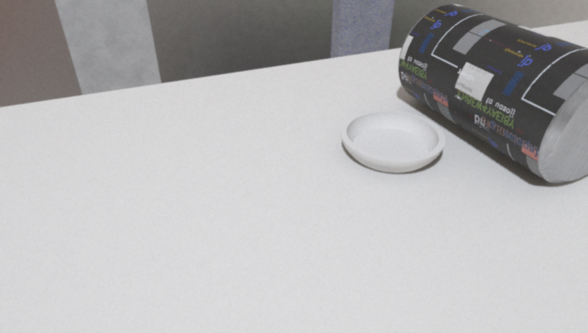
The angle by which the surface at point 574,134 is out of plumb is 0°.
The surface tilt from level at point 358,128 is 57°.
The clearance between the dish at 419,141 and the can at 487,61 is 1.1 centimetres.
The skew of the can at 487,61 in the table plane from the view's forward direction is 25°.
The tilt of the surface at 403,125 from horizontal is 57°.
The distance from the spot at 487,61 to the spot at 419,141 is 5.8 centimetres.
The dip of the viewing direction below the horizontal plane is 34°.
